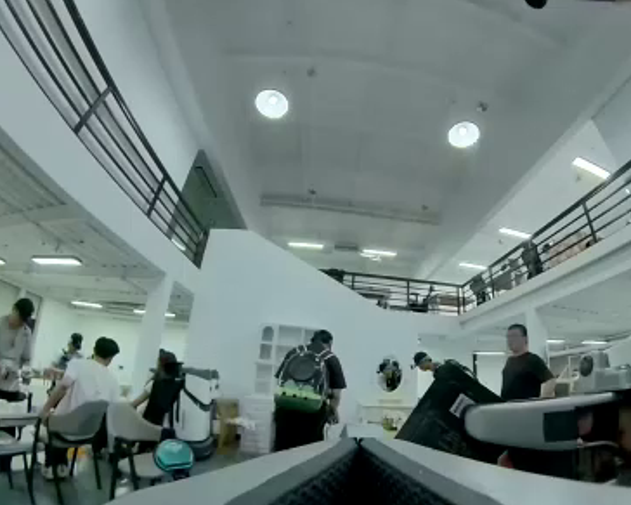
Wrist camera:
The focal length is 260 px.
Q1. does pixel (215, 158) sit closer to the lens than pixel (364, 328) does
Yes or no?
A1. no

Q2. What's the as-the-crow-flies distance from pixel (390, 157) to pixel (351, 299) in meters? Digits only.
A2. 3.65

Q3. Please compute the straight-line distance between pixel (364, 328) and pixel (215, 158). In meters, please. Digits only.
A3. 4.61

